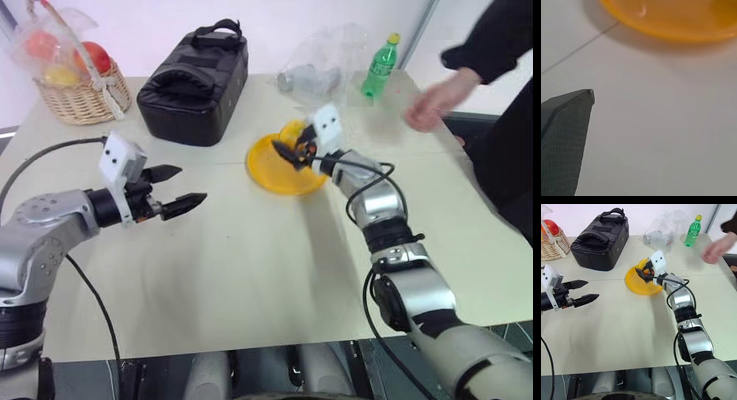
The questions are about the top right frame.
**Question:** What's the camera's distance to the surface at (670, 63)?
**Answer:** Somewhere near 0.281m.

**Question:** What depth does the camera see the surface at (572, 158) at?
**Answer:** 0.086m.

**Question:** Quick one: depth of the surface at (680, 67)?
**Answer:** Approximately 0.279m.

**Question:** So how far away from us is the surface at (656, 76) in this picture?
**Answer:** 0.274m.

